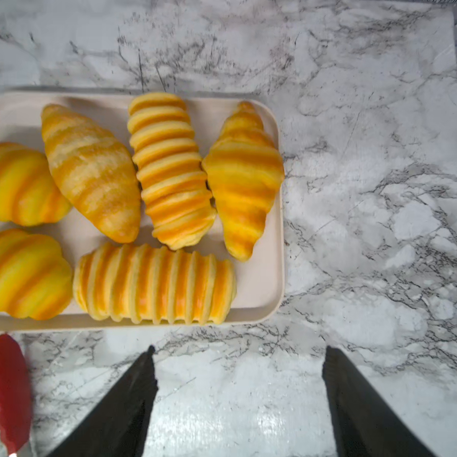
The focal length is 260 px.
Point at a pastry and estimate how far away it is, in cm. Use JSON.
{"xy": [176, 195], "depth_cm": 23.5}
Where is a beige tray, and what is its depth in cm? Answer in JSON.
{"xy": [8, 120], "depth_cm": 26.8}
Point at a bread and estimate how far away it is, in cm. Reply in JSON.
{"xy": [92, 168], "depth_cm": 22.1}
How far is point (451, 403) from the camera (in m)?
0.283
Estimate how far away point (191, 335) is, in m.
0.267
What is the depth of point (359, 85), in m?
0.310
